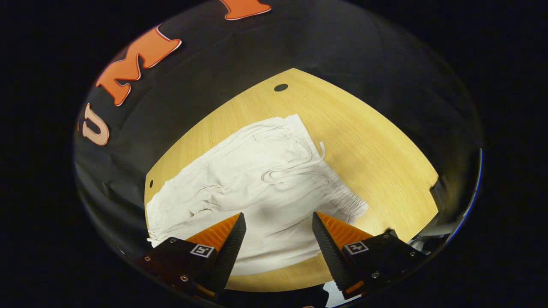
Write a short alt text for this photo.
Gripper above crumpled white fabric on a wooden table
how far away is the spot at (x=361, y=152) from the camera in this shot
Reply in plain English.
Roughly 23.5cm.
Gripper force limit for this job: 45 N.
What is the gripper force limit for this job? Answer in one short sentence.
The gripper force limit is 45 N.
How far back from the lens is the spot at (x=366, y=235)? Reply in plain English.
Roughly 7.6cm.
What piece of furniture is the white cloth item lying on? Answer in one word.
Table
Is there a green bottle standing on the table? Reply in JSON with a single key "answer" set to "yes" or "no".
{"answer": "no"}
